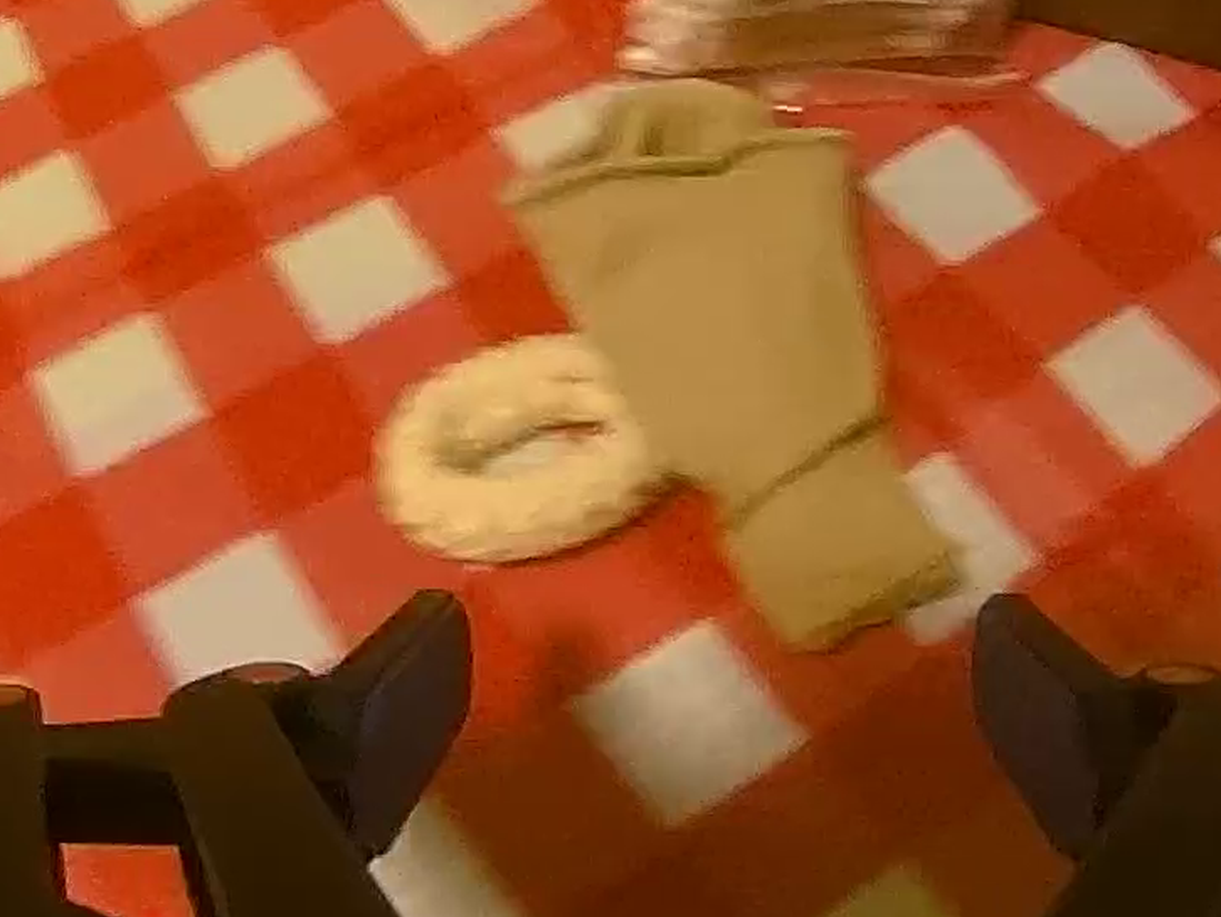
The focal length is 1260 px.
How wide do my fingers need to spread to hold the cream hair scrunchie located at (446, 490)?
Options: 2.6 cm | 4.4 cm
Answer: 4.4 cm
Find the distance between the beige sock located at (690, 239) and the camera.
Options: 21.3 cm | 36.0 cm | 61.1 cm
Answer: 21.3 cm
